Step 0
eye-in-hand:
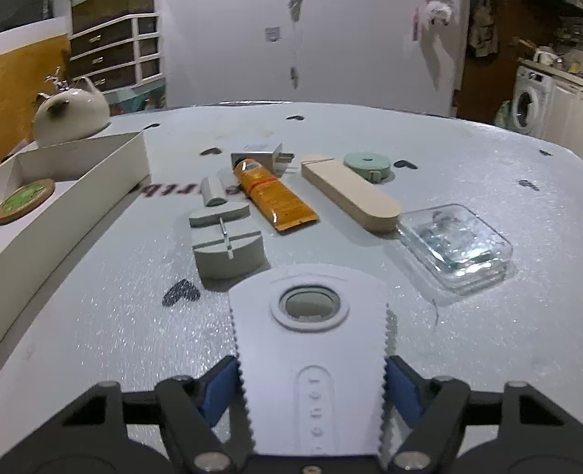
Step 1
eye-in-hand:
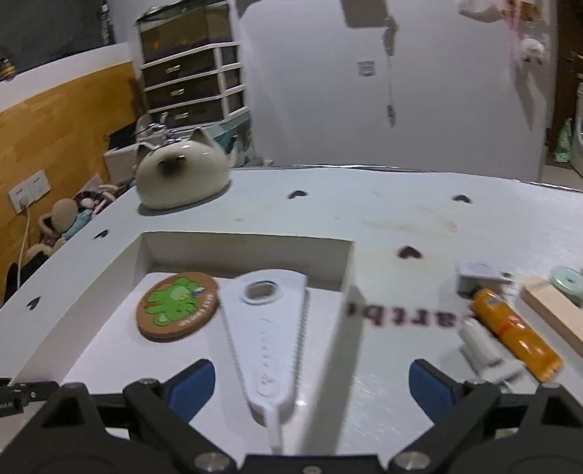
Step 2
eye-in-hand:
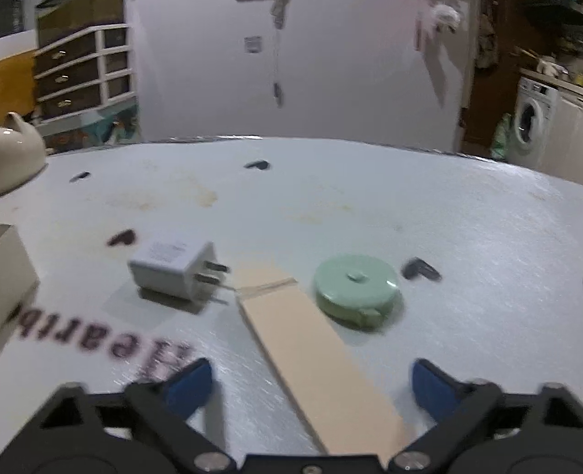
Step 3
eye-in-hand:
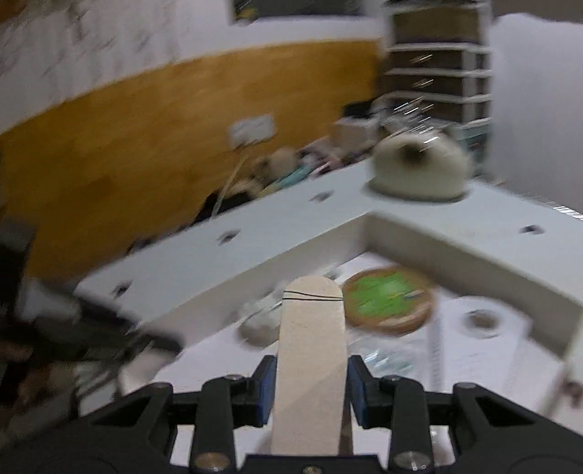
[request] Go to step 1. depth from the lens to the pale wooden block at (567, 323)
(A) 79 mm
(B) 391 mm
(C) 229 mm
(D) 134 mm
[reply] C
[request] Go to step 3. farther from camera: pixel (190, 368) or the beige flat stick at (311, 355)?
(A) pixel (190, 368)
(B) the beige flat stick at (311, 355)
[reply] A
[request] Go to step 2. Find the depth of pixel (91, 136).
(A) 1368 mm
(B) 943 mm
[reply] B
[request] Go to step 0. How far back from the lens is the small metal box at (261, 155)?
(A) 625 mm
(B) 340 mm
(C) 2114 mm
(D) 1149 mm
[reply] B
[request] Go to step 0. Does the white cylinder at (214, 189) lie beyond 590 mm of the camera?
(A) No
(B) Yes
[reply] A
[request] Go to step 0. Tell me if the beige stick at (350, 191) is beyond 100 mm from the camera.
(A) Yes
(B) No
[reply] A
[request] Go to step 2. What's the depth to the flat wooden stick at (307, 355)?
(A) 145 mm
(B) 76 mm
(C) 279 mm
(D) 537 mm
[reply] A
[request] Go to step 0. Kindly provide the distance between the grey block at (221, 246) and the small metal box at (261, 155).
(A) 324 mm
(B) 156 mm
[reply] B
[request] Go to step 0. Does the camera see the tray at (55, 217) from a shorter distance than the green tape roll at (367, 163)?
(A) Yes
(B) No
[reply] A
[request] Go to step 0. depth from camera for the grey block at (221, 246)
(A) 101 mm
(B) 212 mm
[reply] B
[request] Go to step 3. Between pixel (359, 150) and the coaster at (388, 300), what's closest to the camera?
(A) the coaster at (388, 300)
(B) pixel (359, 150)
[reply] A
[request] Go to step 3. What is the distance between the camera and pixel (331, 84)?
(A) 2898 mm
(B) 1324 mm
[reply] B
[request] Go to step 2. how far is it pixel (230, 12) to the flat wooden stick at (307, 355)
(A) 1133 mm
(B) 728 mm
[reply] A
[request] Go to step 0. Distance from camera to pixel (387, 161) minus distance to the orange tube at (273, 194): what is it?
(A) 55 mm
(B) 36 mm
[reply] A
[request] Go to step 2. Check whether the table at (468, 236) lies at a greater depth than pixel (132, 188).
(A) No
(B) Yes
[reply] A
